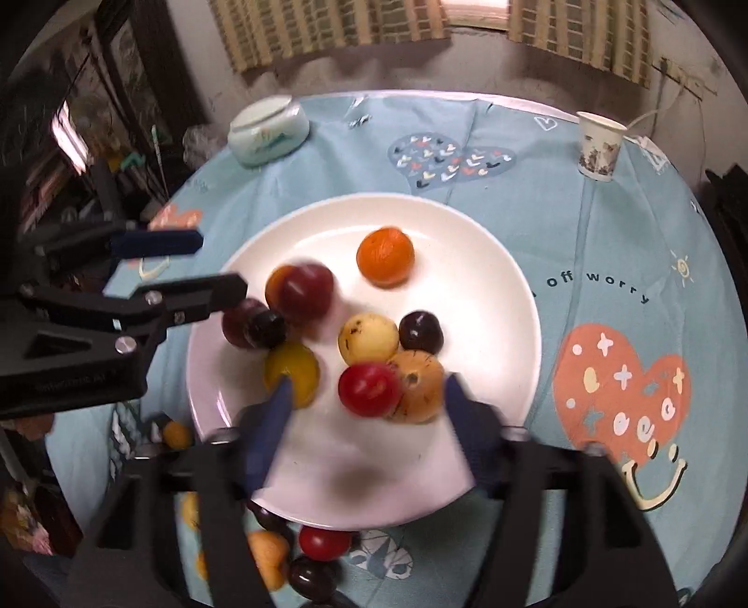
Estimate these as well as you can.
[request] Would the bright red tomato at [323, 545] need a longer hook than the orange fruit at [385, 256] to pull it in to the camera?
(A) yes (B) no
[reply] B
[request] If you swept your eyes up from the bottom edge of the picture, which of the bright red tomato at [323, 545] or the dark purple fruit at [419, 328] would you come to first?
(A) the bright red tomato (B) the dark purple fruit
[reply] A
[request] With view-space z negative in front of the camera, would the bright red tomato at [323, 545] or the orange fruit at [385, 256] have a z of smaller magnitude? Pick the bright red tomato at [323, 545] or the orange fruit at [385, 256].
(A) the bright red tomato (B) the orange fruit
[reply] A
